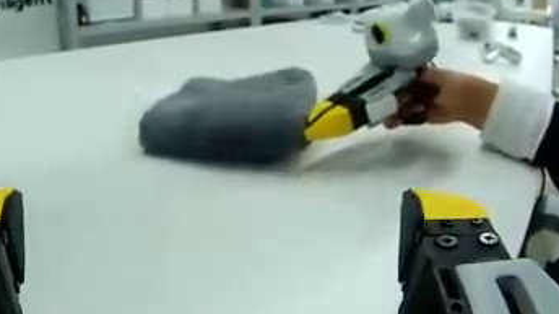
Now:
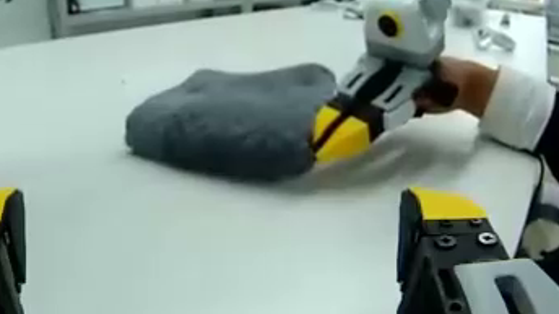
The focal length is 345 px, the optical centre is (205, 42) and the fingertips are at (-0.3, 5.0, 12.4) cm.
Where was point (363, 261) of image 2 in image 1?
[362, 260]
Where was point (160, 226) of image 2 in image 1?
[169, 230]
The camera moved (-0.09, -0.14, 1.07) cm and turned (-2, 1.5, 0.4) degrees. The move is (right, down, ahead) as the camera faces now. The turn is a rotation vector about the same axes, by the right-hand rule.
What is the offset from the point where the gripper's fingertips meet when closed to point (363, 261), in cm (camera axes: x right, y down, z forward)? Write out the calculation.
In image 1: (362, 260)
Lens distortion: too large to triangulate
Estimated depth ≈ 17.7 cm
Right of the camera ≈ 10.4 cm
Down from the camera ≈ 14.5 cm
From the fingertips = (right, down, depth) − fingertips = (10.4, 14.5, 17.7) − (-0.3, 5.0, 12.4) = (10.7, 9.5, 5.3) cm
Between the fingers? no
